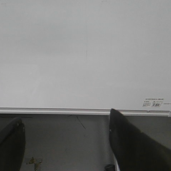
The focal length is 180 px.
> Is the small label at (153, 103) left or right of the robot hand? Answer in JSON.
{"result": "right"}
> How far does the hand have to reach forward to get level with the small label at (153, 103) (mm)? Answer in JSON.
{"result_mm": 289}
